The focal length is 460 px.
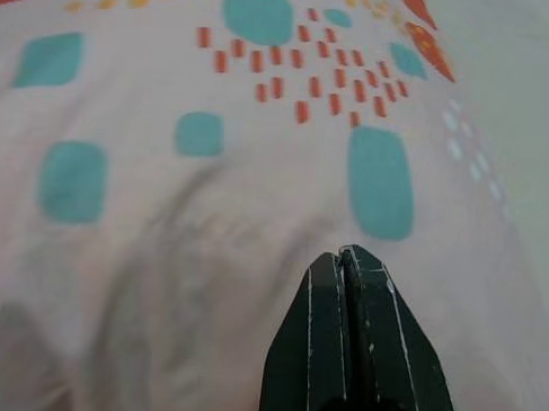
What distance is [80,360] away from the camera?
5.39 inches

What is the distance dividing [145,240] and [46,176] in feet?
0.109

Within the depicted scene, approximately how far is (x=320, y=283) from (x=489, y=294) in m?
0.085

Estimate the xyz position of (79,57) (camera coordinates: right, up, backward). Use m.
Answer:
(-0.063, 0.048, -0.152)

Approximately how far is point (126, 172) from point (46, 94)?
3.9 centimetres

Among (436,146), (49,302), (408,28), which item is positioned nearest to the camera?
(49,302)

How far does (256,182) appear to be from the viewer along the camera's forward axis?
0.458 feet

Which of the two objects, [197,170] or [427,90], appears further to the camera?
[427,90]

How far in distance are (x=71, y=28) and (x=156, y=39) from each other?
3.1 cm

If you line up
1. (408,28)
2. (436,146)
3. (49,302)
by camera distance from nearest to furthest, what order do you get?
(49,302) → (436,146) → (408,28)

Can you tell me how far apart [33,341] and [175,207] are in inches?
2.07

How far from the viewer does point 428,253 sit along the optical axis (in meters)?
0.144

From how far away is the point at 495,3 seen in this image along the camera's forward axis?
1.328ft

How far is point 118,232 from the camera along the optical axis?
0.431ft

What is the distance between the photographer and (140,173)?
0.135 m

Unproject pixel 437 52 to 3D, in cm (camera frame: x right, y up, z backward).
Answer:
(7.7, 7.3, -21.2)

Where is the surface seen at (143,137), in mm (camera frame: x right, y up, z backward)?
(-38, 20, -139)

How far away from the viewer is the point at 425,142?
15.9cm

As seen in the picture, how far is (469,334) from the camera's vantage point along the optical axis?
14.2cm

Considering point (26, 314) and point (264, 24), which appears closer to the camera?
point (26, 314)

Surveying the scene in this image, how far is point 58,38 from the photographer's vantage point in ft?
0.523

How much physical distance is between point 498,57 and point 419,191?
0.262 metres

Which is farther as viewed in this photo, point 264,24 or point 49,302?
point 264,24
